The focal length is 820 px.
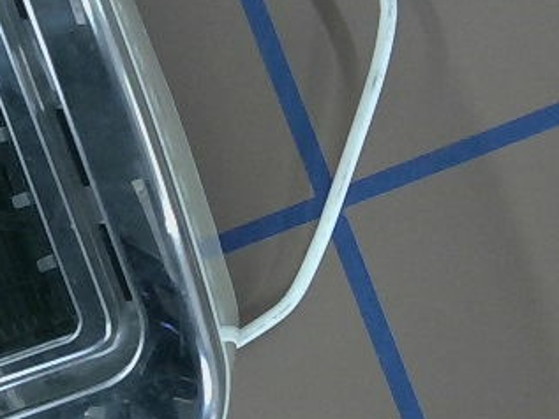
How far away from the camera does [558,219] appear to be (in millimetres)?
388

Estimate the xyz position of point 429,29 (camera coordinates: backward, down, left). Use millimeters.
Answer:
(-390, -82, -68)

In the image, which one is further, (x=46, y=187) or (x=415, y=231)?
(x=415, y=231)

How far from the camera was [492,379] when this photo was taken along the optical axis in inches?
15.18

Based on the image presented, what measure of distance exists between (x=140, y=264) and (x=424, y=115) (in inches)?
8.61

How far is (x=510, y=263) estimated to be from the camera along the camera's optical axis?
0.39 meters

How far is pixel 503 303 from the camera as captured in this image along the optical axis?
1.269 ft

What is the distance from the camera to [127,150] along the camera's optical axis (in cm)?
20.4

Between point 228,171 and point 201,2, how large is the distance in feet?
0.26

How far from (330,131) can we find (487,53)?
0.08 metres

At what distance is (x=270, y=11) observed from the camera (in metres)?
0.39

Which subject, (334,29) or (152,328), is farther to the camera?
(334,29)

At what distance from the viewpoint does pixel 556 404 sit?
38.6 centimetres

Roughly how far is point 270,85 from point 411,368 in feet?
0.48

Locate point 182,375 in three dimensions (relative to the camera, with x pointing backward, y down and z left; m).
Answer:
(-0.203, 0.042, 0.024)

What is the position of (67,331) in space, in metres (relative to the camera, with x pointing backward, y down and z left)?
(-0.208, 0.032, 0.055)

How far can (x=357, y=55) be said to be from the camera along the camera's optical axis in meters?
0.39

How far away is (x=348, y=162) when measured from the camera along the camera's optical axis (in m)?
0.37

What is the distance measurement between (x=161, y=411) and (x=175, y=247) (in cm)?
4.2

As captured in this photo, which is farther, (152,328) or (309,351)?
(309,351)

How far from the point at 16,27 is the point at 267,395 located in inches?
9.10
